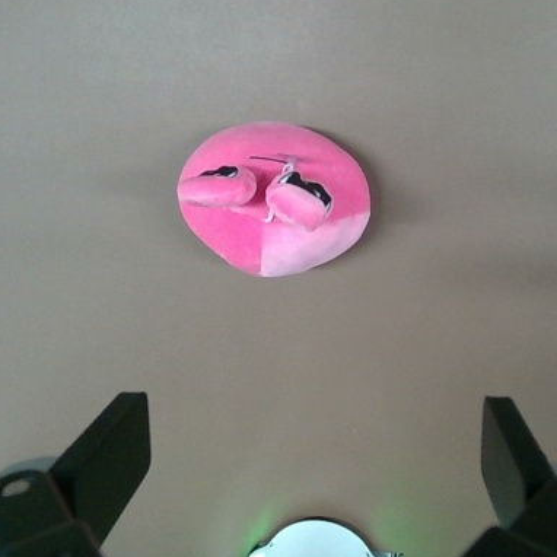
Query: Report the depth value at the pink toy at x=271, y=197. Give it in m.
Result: 0.442 meters.
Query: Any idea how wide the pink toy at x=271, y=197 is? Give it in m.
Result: 0.160 meters.
